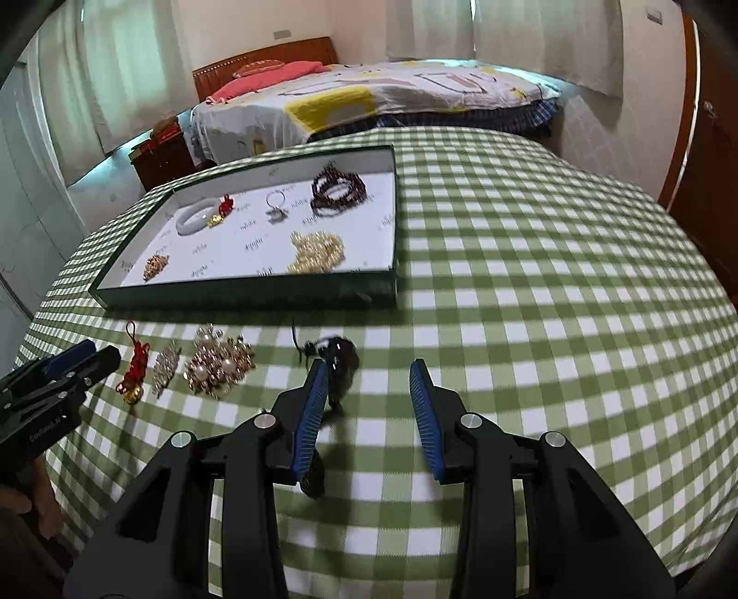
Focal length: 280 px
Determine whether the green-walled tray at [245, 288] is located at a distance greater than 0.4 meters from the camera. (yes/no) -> No
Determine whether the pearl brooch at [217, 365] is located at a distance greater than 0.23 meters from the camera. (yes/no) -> No
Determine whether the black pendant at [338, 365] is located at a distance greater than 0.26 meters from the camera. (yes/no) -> No
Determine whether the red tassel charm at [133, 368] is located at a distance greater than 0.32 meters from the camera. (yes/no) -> No
